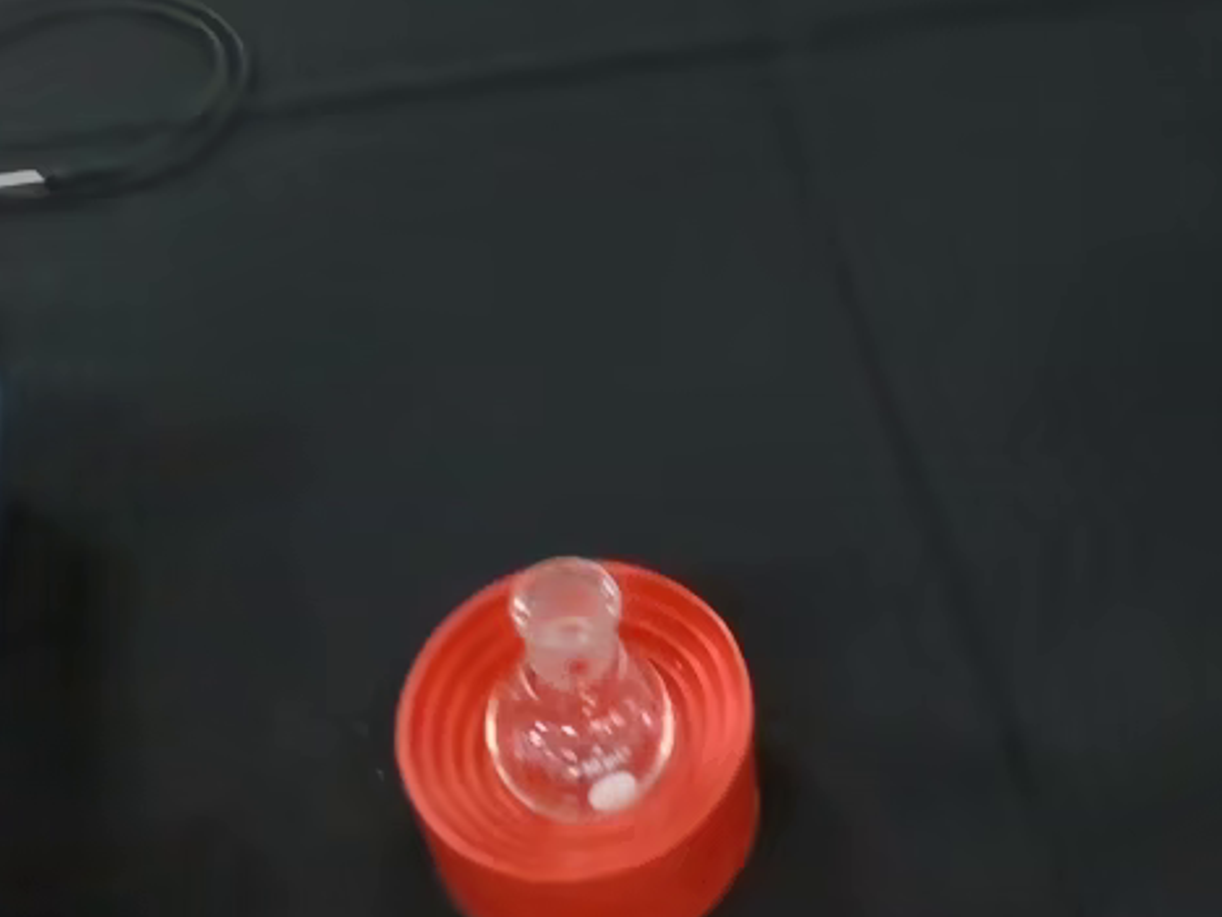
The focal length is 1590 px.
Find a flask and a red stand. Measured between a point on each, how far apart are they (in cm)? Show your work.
Flask: pixel (573, 711), depth ~ 40.6 cm
Red stand: pixel (594, 886), depth ~ 39.2 cm
Gap across the image ~ 4.0 cm
Depth gap = 40.6 - 39.2 = 1.4 cm
Distance = sqrt(gap across the image**2 + depth gap**2) = sqrt(4.0**2 + 1.4**2) = 4.2 cm
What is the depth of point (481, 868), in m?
0.394
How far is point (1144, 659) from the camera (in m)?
0.477
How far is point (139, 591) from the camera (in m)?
0.518
